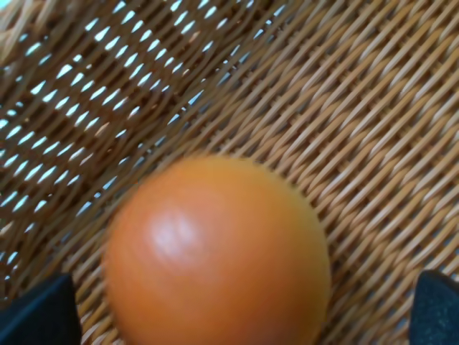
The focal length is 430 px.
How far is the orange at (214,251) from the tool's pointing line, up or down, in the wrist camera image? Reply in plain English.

The vertical component of the orange at (214,251)'s offset from the gripper axis, in the wrist image, is 1.1 centimetres up.

